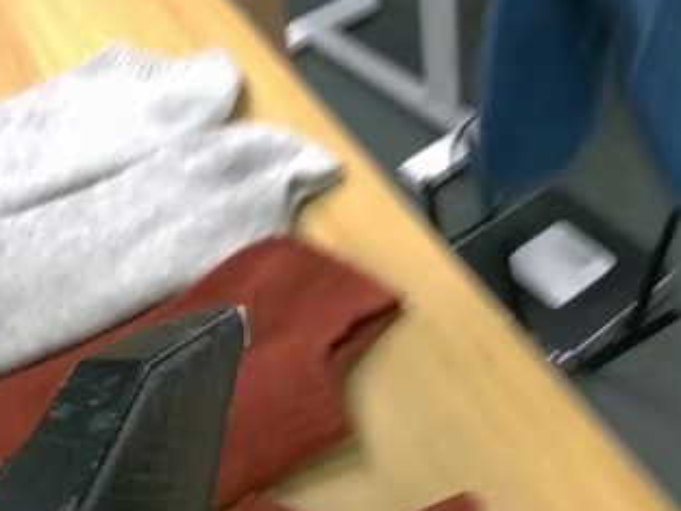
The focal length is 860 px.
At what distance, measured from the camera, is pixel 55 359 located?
1.053ft

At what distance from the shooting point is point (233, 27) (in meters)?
0.442

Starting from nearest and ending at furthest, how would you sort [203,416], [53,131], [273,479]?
[203,416] < [273,479] < [53,131]

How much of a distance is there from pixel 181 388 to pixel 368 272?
0.245m

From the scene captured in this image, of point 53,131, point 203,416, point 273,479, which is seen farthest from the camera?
point 53,131

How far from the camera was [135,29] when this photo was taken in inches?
17.81

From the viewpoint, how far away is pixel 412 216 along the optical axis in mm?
347

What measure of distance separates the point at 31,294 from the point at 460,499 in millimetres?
177

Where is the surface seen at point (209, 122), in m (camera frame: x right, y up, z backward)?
(-0.057, 0.060, -0.392)

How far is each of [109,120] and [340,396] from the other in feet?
0.612

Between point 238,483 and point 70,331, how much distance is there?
0.302ft

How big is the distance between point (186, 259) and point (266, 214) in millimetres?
36

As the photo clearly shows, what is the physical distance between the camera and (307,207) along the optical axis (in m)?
0.357

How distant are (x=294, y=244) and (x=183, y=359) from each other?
0.246m

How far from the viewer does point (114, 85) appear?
16.42 inches

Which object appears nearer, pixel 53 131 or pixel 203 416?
pixel 203 416

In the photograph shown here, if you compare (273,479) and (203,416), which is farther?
(273,479)

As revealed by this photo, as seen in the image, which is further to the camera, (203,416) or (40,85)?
(40,85)

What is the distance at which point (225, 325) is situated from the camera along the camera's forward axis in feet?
0.333

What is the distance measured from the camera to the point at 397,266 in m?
0.329

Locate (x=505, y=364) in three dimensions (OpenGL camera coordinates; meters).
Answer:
(0.058, -0.038, -0.291)

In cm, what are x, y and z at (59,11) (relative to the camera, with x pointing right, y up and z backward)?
(-14.7, 13.0, -47.1)

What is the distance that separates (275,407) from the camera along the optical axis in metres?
0.289
